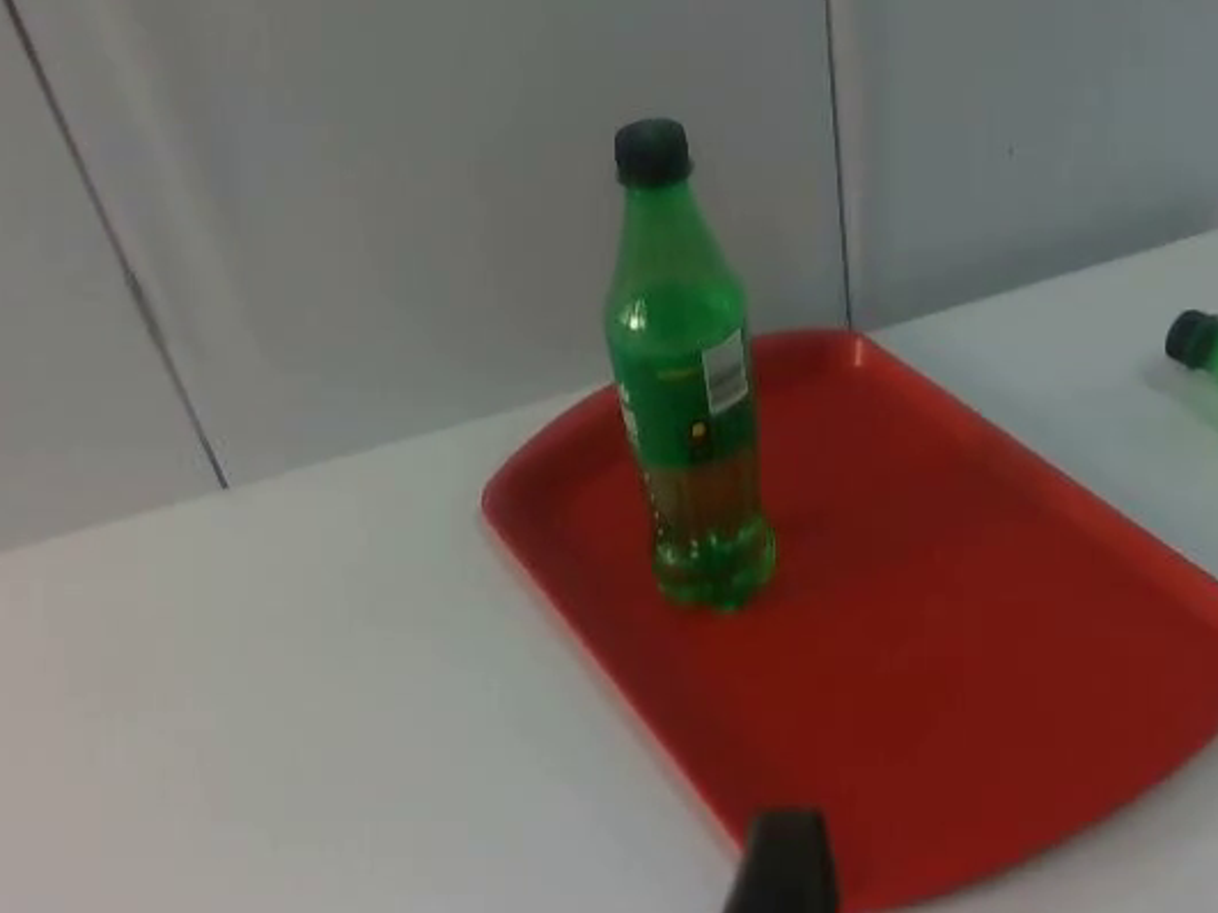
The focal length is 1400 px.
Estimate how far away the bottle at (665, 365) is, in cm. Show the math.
Actual size ~ 5.9 cm
Endpoints: (613, 372), (749, 356)
Size in the image = sqrt((749 - 613)**2 + (372 - 356)**2) = 137 px
Depth = focal length * actual size / size in the image = 1400 * 5.9 / 137 = 60.3 cm
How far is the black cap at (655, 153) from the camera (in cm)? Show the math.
Actual size ~ 2.7 cm
Endpoints: (615, 153), (686, 153)
Size in the image = 686 - 615 = 71 px
Depth = focal length * actual size / size in the image = 1400 * 2.7 / 71 = 53.2 cm
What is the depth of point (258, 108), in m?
0.682
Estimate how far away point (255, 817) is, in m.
0.619
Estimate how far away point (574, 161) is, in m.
0.757
